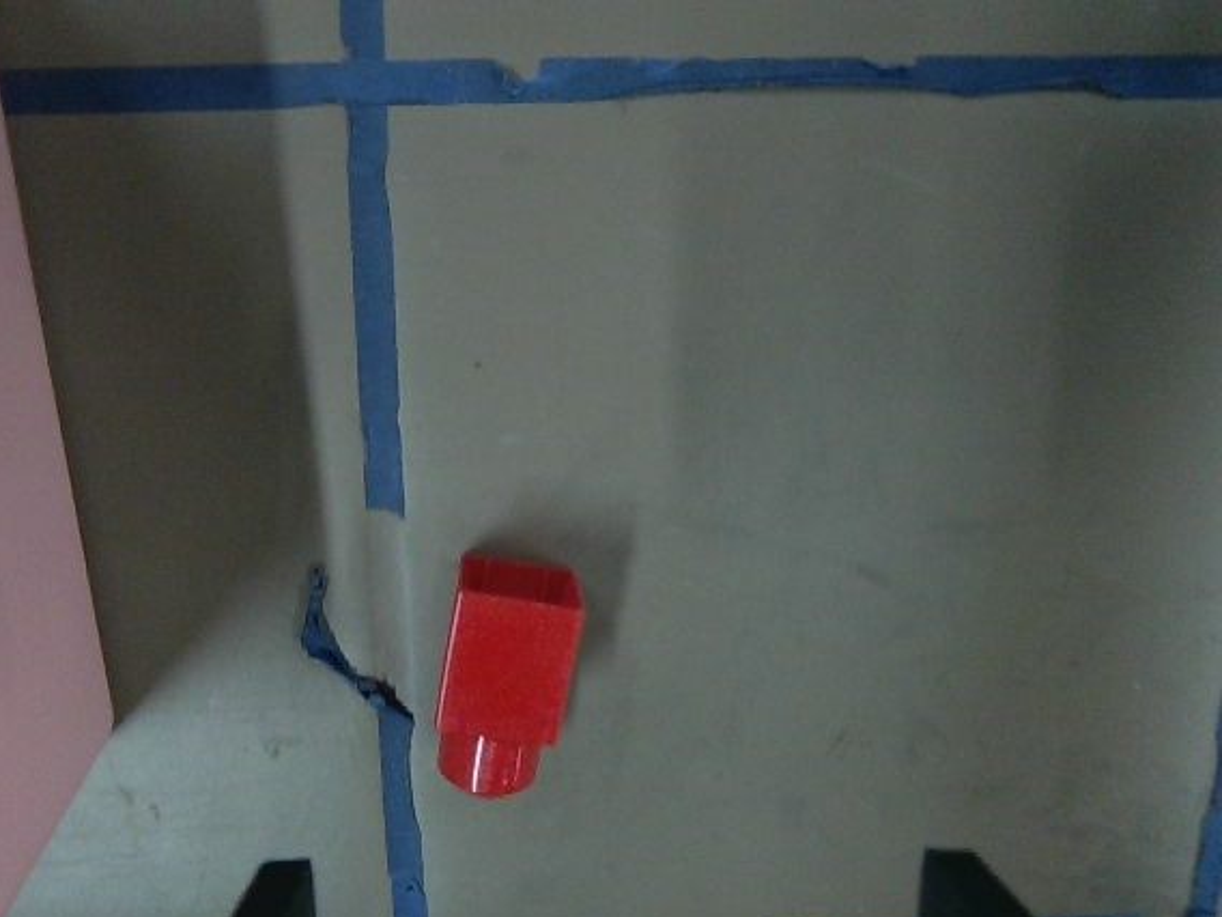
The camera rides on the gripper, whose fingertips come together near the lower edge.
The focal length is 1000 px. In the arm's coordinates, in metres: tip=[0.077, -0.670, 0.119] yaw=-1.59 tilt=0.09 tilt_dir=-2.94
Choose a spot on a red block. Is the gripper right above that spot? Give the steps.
Red block: at (521, 612)
Going straight down, the gripper lands at: (580, 684)
Gap right in the image: about -0.013 m
Gap up in the image: about 0.020 m
Image right, in the arm's axes = (cos(yaw), sin(yaw)) = (cos(-1.59), sin(-1.59)) = (-0.019, -1.000)
Image up, in the arm's axes = (-sin(yaw), cos(yaw)) = (1.000, -0.019)
Move = gap right * image right + gap up * image up = -0.013 * (-0.019, -1.000) + 0.020 * (1.000, -0.019) = (0.020, 0.013) m
New position = tip + move = (0.077, -0.670) + (0.020, 0.013) = (0.097, -0.657) m
Length of the move = sqrt(0.020^2 + 0.013^2) = 0.024 m
Lined up (within 0.02 m)? 0.024 >= 0.02, so no
